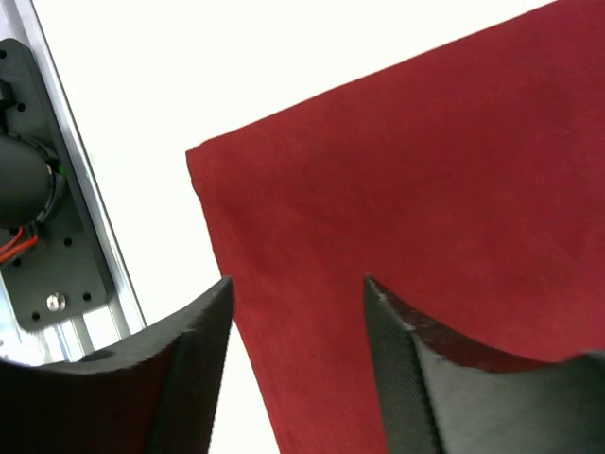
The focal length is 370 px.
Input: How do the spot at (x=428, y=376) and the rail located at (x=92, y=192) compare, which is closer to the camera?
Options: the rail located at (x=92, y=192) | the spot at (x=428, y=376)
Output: the spot at (x=428, y=376)
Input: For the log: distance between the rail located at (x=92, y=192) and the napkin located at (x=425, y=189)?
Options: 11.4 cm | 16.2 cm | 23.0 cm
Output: 23.0 cm
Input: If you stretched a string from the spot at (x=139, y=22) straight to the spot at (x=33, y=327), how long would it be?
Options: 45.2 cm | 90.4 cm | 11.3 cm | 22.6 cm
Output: 22.6 cm
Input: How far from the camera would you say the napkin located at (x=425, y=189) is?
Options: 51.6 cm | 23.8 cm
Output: 23.8 cm
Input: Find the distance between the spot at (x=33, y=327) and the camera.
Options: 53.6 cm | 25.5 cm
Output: 25.5 cm
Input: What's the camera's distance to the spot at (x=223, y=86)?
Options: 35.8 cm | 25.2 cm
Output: 25.2 cm
